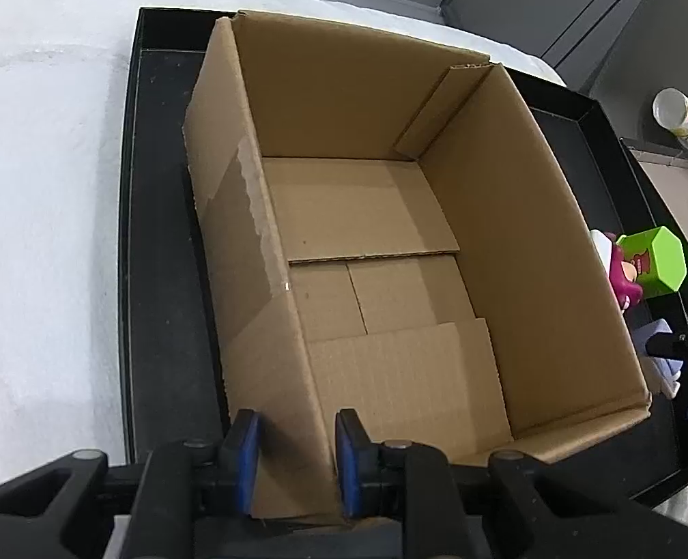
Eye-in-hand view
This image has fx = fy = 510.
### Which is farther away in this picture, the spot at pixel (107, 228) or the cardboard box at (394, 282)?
The cardboard box at (394, 282)

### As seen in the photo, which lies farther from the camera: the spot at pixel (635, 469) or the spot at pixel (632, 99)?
The spot at pixel (632, 99)

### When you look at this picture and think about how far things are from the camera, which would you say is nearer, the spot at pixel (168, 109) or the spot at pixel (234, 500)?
The spot at pixel (234, 500)

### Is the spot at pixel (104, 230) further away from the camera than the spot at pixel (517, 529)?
Yes

